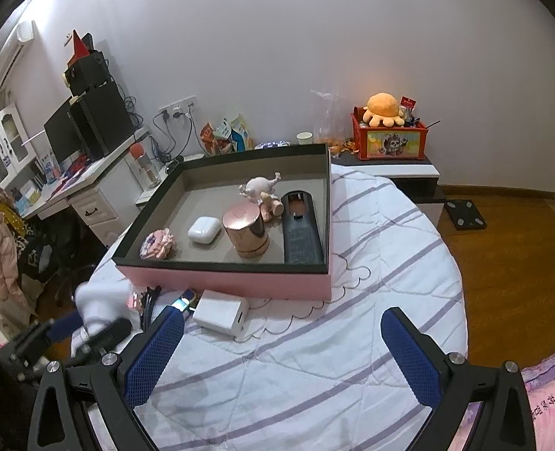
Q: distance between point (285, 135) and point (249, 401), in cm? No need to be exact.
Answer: 121
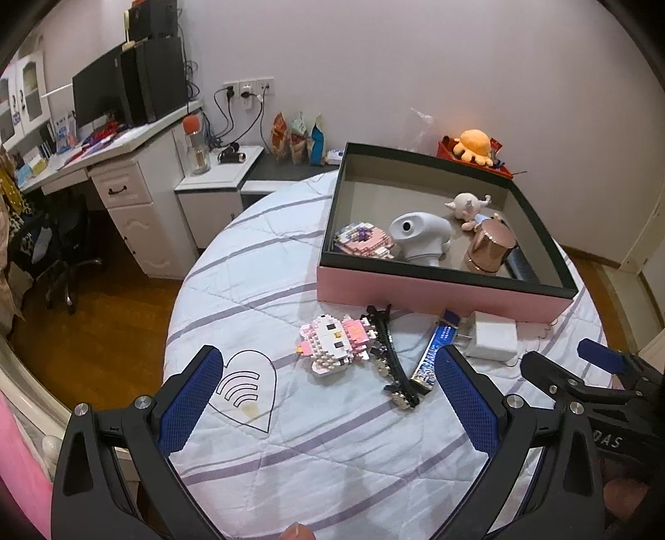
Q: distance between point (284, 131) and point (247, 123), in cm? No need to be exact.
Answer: 23
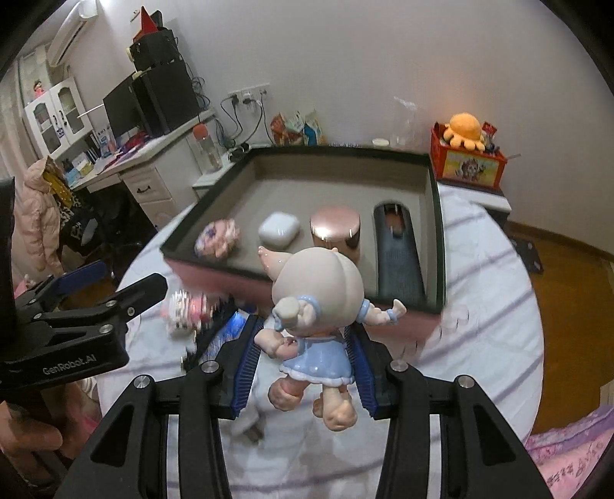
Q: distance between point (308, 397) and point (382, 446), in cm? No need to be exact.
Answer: 7
